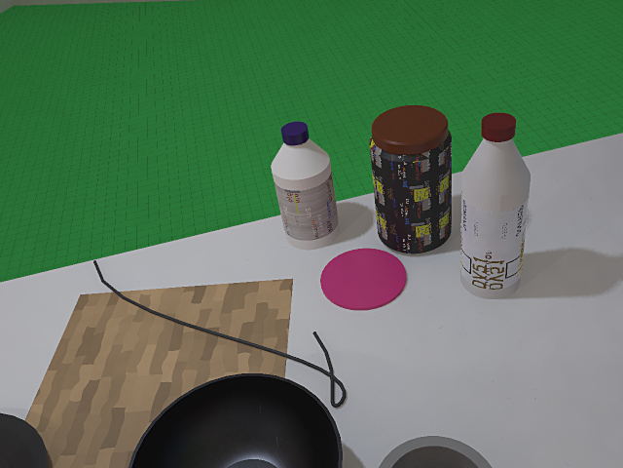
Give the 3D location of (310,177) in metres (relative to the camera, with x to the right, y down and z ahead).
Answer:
(-0.002, -0.062, 0.712)

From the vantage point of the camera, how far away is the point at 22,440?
60.3 centimetres

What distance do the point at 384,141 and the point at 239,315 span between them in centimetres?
24.6

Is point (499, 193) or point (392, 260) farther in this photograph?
point (392, 260)

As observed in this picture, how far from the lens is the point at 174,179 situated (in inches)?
92.42

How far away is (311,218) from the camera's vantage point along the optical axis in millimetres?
746

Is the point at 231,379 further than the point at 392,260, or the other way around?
the point at 392,260

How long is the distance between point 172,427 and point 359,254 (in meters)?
0.300

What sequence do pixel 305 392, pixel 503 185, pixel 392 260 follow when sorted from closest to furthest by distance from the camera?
pixel 305 392 < pixel 503 185 < pixel 392 260

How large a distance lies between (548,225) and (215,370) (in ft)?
1.367

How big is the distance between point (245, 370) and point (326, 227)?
0.204 metres

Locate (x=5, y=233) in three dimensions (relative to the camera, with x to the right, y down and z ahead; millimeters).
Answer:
(-1070, -2, 2233)

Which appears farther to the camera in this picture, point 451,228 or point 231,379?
point 451,228

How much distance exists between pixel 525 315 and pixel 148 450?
0.386m

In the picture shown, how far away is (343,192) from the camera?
2.142 m

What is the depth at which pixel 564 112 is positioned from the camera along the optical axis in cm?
233.2

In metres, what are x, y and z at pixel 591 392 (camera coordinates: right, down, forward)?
(0.251, 0.142, 0.573)

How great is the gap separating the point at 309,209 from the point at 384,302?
14.0cm

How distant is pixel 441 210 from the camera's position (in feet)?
2.326

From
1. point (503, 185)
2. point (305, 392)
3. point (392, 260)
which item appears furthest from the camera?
point (392, 260)

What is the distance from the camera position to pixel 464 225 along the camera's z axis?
63.9 centimetres

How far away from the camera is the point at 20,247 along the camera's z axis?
2.158 meters

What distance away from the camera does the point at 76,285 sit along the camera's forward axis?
787 millimetres
